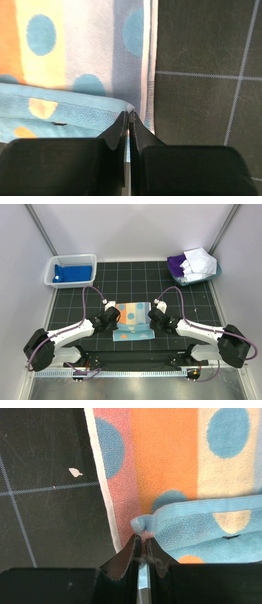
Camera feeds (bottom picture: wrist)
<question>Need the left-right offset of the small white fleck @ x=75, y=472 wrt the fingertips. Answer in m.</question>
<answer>Left by 0.061 m.</answer>
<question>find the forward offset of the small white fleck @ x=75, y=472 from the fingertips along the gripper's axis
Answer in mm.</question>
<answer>Roughly 55 mm.</answer>
